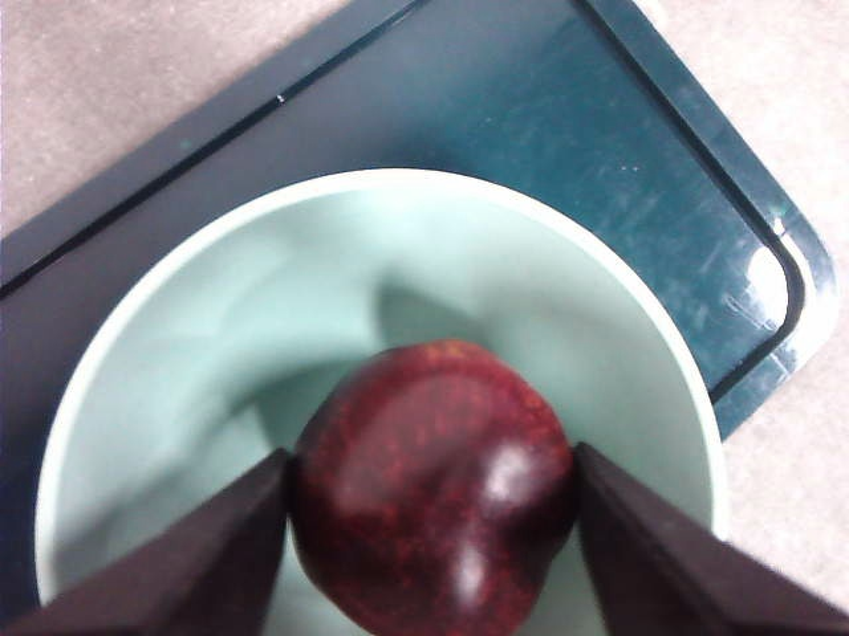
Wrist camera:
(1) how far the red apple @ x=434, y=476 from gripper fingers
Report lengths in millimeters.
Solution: 26 millimeters
